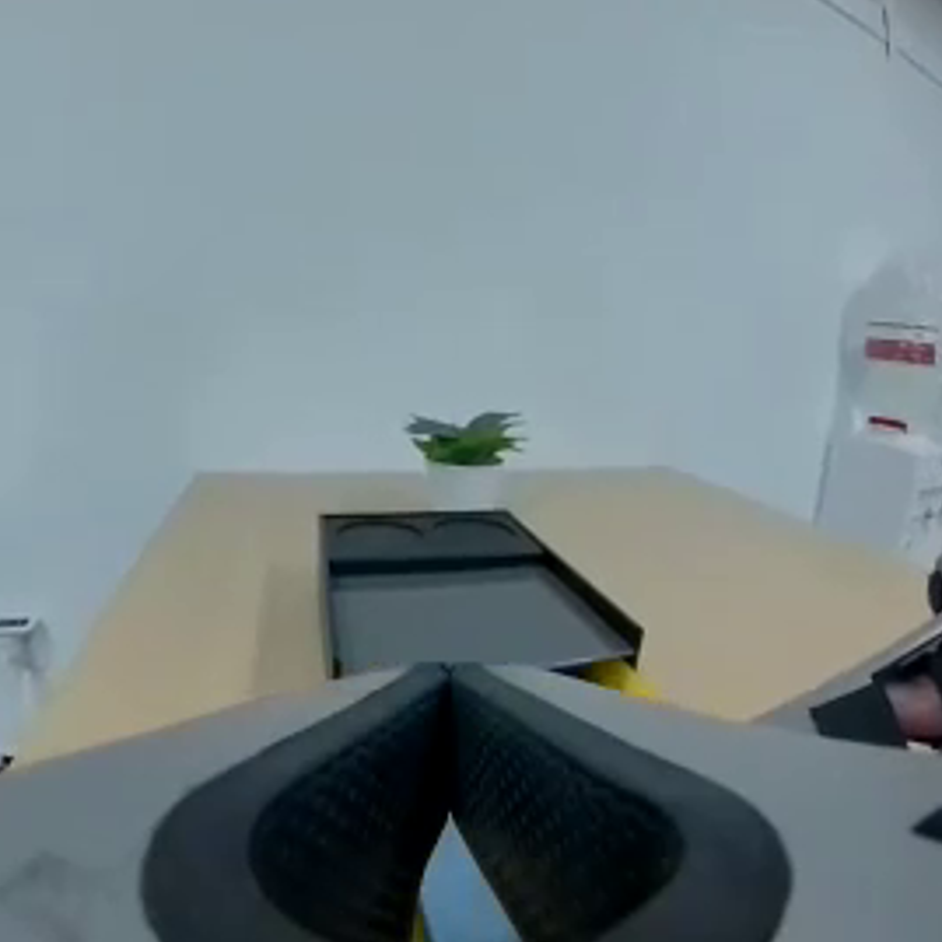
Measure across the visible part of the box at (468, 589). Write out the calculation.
Actual size ≈ 20.6 cm
Edges: (324, 596), (587, 584)
Size in the image = √((587 - 324)² + (596 - 584)²) = 263 px
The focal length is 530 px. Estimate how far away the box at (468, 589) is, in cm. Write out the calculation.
Distance from the camera = focal length · actual size / size in the image = 530 · 20.6 / 263 = 41.5 cm
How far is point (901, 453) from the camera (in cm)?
108.8
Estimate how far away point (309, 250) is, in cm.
89.5
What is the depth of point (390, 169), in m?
0.909
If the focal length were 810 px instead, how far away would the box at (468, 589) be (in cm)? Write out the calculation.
Distance from the camera = focal length · actual size / size in the image = 810 · 20.6 / 263 = 63.4 cm
